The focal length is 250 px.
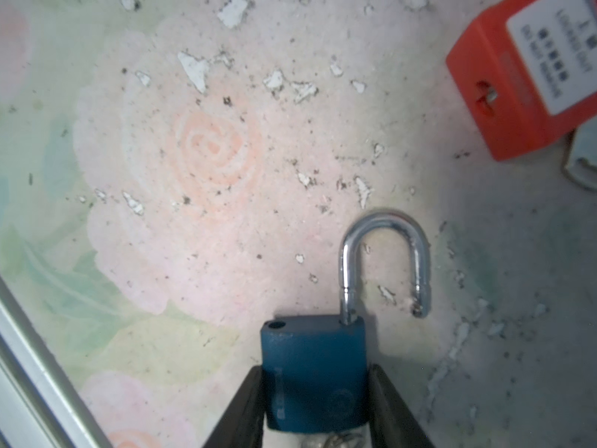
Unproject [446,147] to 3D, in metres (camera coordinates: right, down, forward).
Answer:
(0.053, -0.026, 0.088)

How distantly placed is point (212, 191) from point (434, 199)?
0.09m

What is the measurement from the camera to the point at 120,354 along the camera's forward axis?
11.2 cm

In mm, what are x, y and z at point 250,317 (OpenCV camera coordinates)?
(-19, 36, 102)

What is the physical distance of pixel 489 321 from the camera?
0.290 feet

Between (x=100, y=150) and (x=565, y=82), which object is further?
(x=100, y=150)

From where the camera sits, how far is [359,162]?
93mm

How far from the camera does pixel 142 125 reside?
4.15 inches

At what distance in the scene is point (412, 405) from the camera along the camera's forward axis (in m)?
0.09

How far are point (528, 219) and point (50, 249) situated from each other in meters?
0.19

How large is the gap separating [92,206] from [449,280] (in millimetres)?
146

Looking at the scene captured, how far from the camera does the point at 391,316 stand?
0.09 meters

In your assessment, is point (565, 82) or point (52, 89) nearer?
point (565, 82)

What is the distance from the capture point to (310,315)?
0.320ft

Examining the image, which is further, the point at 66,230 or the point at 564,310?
the point at 66,230

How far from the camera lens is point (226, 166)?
10.1cm

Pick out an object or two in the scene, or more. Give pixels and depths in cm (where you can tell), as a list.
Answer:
- metal rail (7, 350)
- blue padlock (315, 372): 8.4 cm

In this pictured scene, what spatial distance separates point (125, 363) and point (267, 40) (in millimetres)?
137
